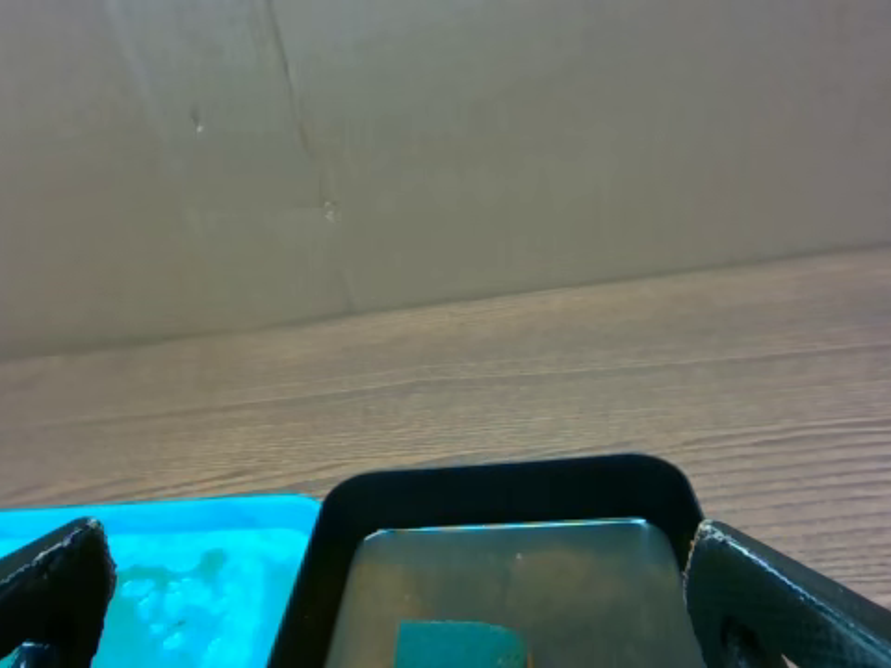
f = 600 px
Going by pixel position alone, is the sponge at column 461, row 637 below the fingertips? Yes.
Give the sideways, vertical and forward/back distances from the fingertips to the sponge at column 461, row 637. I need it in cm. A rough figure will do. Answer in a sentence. Move 3 cm to the right, 15 cm down and 10 cm forward.
